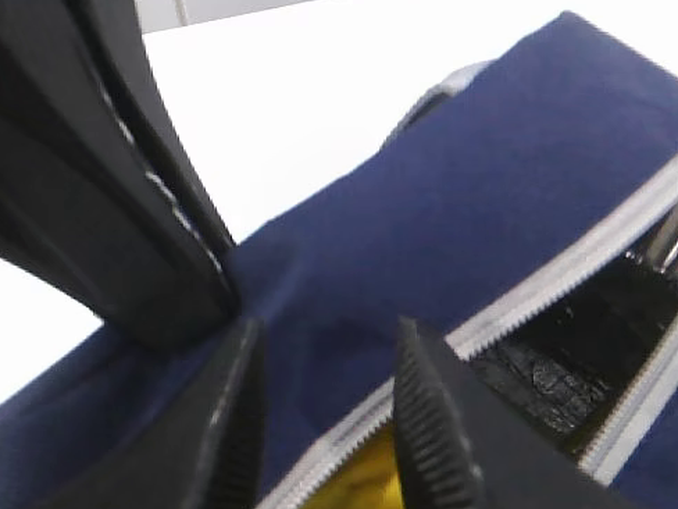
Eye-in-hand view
Operator: Depth of the spot at x=293, y=260 from the viewer? Reply in plain English.
Robot: The spot at x=293, y=260 is at a depth of 15.4 centimetres.
Operator: How far into the scene is the spot at x=231, y=220, counting from the camera? Reply in plain English.
Robot: The camera depth at the spot at x=231, y=220 is 44.1 centimetres.
Operator: Does the spot at x=392, y=209 appear closer to the camera than the spot at x=459, y=402 in this picture?
Robot: No
Operator: What depth does the camera see the spot at x=84, y=323 at? Reply in plain English.
Robot: The range from the camera to the spot at x=84, y=323 is 38.8 centimetres.
Operator: depth of the spot at x=274, y=111
Reply in plain English.
Robot: The range from the camera to the spot at x=274, y=111 is 50.6 centimetres.
Operator: In this picture, how far from the camera is the spot at x=373, y=32? Reply in plain English.
Robot: Looking through the camera, the spot at x=373, y=32 is about 56.3 centimetres away.
Operator: Estimate the distance that separates the spot at x=84, y=323 and the spot at x=274, y=111. Reply in plain English.
Robot: Measured point to point, the spot at x=84, y=323 and the spot at x=274, y=111 are 21.1 centimetres apart.
